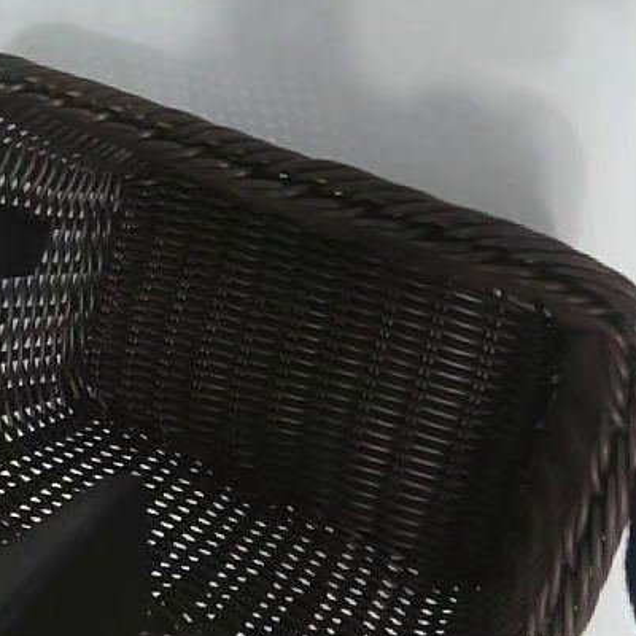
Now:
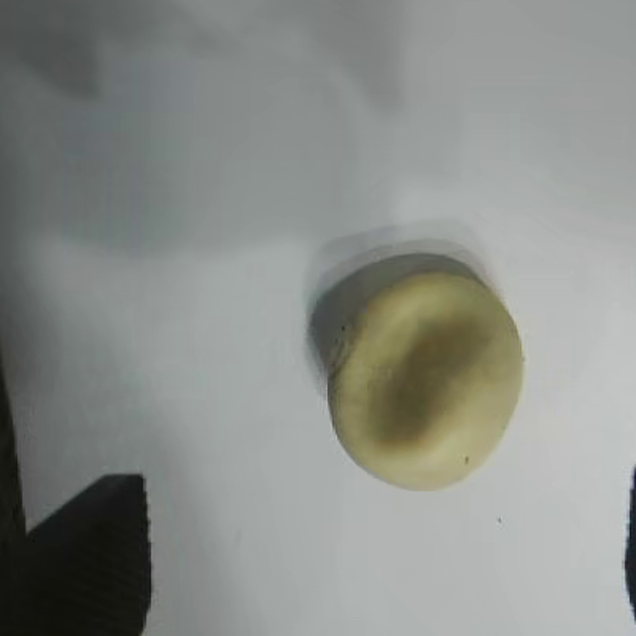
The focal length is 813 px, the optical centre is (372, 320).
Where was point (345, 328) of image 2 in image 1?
out of view
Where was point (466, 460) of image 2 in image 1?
out of view
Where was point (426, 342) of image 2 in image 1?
out of view
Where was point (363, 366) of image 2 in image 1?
out of view
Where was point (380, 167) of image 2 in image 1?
out of view
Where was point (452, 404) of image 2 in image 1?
out of view
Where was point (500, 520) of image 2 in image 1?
out of view
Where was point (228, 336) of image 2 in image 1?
out of view
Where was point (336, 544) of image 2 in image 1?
out of view
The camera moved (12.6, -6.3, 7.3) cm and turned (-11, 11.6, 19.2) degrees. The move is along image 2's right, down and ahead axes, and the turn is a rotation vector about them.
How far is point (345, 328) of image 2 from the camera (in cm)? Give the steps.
Same point in image 1: out of view, so can't triangulate
Estimated depth ≈ 22.5 cm
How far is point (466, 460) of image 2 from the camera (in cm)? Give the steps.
Same point in image 1: out of view, so can't triangulate
Estimated depth ≈ 20.8 cm
